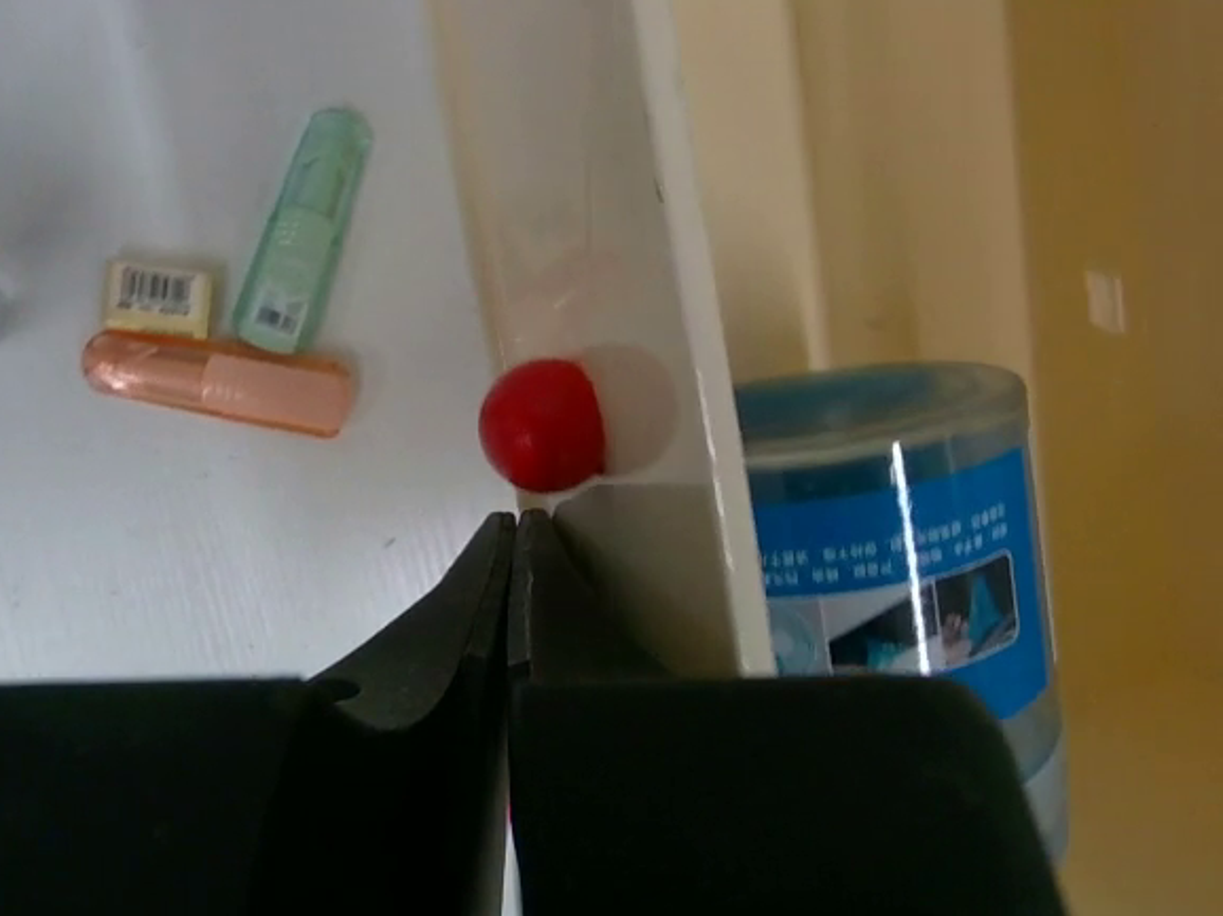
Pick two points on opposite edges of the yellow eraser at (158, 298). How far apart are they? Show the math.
Real size ≈ 2.2 cm
Edge pixels: (155, 331), (162, 262)
Apparent size = sqrt((162 - 155)^2 + (331 - 262)^2) = 69 px
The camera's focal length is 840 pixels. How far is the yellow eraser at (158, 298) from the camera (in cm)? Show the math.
Depth = focal length * real size / apparent size = 840 * 2.2 / 69 = 26.8 cm
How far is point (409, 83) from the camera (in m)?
0.299
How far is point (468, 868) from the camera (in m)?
0.067
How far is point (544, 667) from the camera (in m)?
0.080
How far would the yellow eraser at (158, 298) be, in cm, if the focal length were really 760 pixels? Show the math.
Depth = focal length * real size / apparent size = 760 * 2.2 / 69 = 24.2 cm
